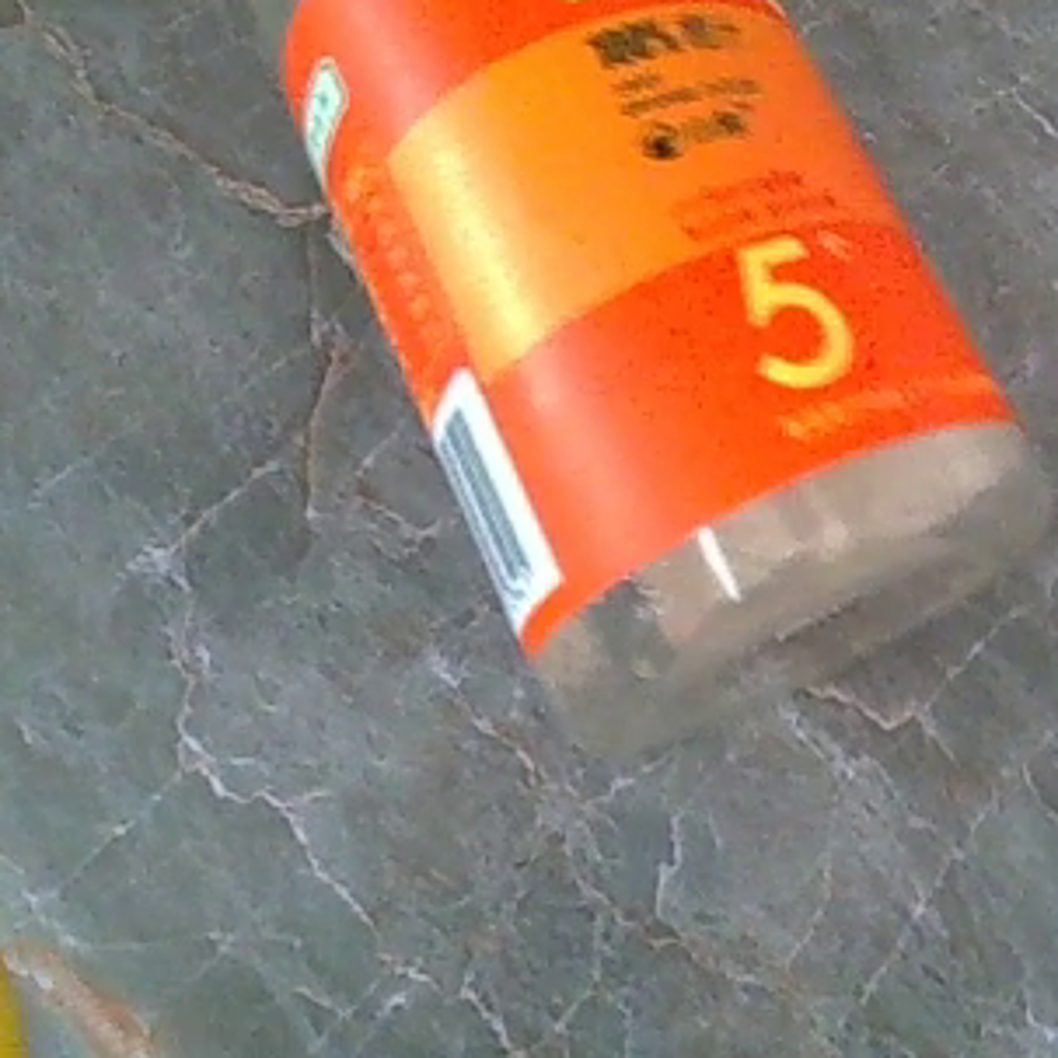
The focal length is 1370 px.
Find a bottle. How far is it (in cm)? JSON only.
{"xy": [735, 452], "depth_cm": 12.9}
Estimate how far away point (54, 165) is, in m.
0.19
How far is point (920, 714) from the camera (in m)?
0.18
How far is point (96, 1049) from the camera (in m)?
0.16
